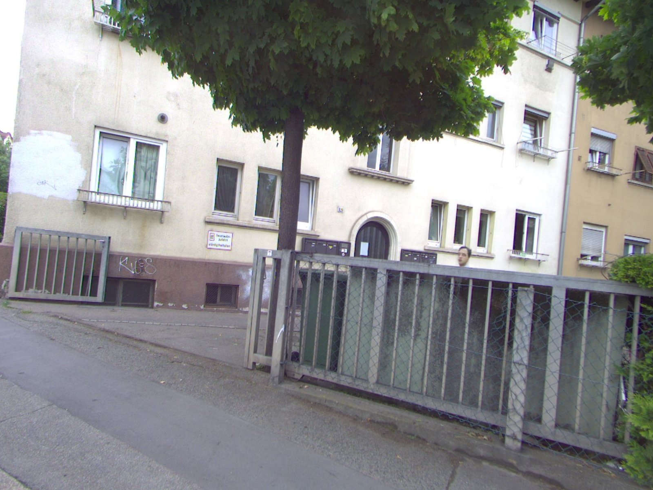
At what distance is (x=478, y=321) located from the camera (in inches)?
127

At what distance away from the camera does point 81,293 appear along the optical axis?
6.67 m

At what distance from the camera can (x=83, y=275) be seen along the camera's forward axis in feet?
22.0

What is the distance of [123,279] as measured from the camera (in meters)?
7.23

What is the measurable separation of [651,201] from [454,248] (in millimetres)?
8816

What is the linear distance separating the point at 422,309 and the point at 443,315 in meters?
0.18

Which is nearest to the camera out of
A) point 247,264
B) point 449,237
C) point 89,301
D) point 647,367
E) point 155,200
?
point 647,367

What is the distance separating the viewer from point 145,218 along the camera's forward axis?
7317 millimetres

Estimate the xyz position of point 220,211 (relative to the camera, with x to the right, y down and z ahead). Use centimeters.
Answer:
(-216, -64, 811)

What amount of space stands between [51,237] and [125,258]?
1172mm

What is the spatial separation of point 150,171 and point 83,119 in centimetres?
133

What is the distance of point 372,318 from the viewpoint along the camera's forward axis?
3.59 m

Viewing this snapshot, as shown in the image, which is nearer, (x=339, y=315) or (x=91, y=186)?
(x=339, y=315)

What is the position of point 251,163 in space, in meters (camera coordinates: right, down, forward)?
(-1.53, -1.60, 8.21)

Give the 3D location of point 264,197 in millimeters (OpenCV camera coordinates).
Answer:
(-1387, -1013, 8906)

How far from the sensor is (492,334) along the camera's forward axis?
3132mm

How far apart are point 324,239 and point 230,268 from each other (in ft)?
7.22

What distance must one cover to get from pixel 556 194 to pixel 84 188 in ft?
41.2

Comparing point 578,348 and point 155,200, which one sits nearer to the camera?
point 578,348

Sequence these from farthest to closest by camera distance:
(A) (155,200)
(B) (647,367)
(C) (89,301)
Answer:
(A) (155,200) > (C) (89,301) > (B) (647,367)

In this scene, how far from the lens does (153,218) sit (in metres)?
7.38

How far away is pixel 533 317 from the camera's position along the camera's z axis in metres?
2.81
